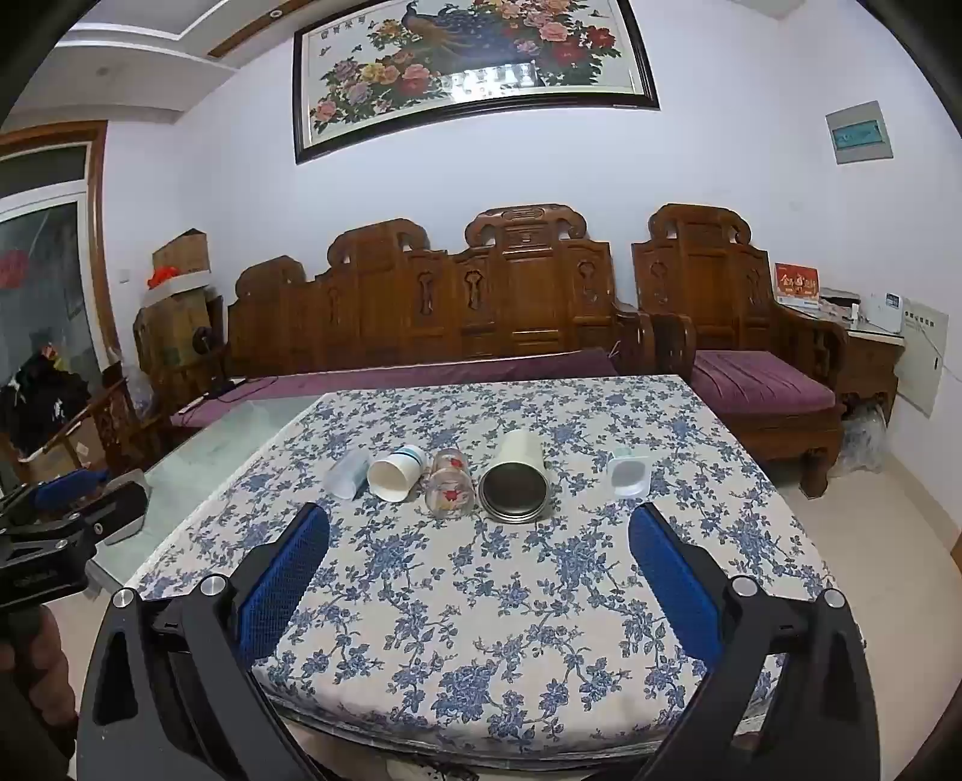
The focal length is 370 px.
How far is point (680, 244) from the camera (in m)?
1.338
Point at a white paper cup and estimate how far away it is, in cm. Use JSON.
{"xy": [396, 472], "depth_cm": 52.3}
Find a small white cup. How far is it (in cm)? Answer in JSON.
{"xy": [629, 474], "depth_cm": 47.1}
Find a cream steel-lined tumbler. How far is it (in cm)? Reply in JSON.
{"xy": [516, 479], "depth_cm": 48.5}
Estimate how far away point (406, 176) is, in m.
1.487
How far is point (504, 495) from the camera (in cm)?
48.2
